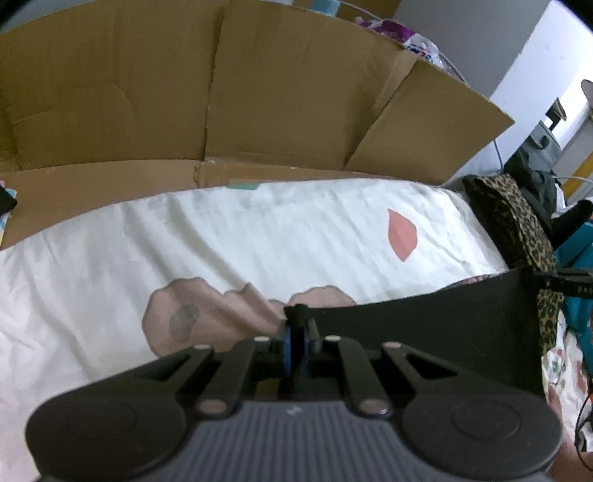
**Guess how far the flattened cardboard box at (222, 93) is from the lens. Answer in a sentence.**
From the lens, the flattened cardboard box at (222, 93) is about 22.9 centimeters away.

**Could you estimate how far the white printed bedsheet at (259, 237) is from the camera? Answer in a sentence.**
Seen from the camera, the white printed bedsheet at (259, 237) lies at a depth of 26.6 centimeters.

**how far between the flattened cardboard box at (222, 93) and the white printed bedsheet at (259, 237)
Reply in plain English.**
Straight-line distance, the flattened cardboard box at (222, 93) to the white printed bedsheet at (259, 237): 15.6 centimeters.

